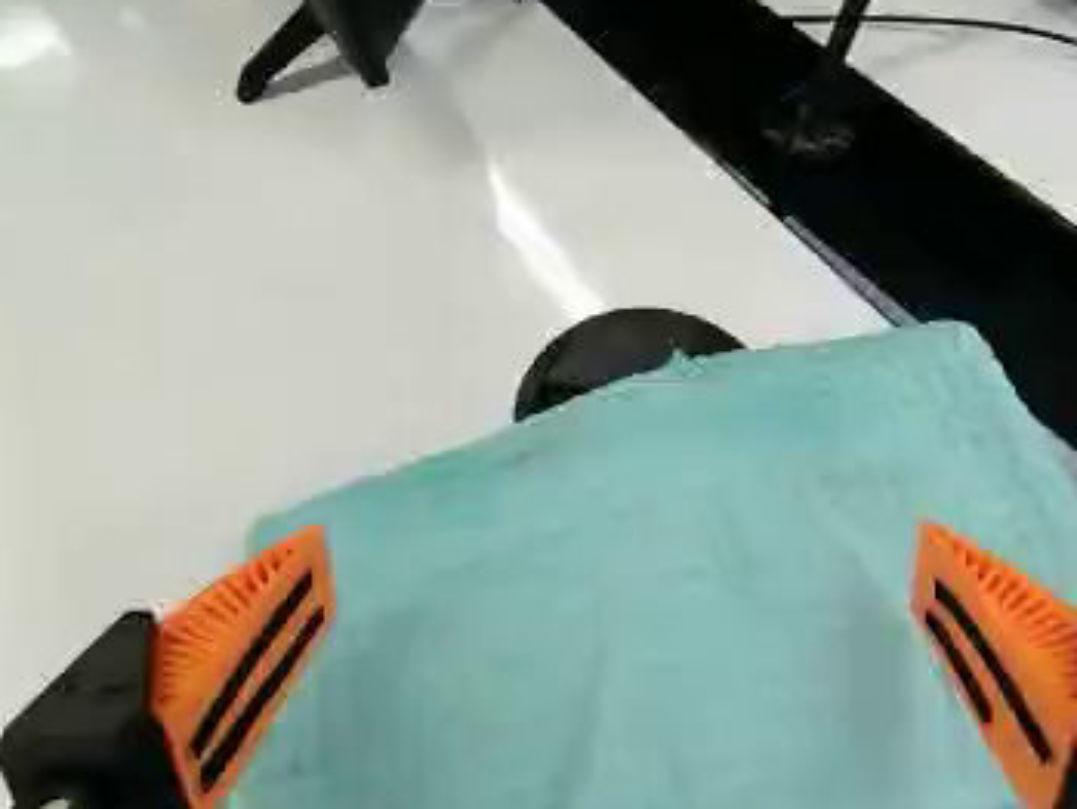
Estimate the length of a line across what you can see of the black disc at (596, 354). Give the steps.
Real size: about 7.0 cm
Edges: (520, 380), (705, 319)
Size in the image = sqrt((705 - 520)^2 + (380 - 319)^2) = 195 px
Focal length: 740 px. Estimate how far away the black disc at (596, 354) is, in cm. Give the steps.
Depth = focal length * real size / size in the image = 740 * 7.0 / 195 = 26.6 cm
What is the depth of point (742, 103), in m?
0.378
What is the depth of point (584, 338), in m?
0.266
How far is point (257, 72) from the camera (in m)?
0.332
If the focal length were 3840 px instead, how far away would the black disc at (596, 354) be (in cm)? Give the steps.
Depth = focal length * real size / size in the image = 3840 * 7.0 / 195 = 137.8 cm
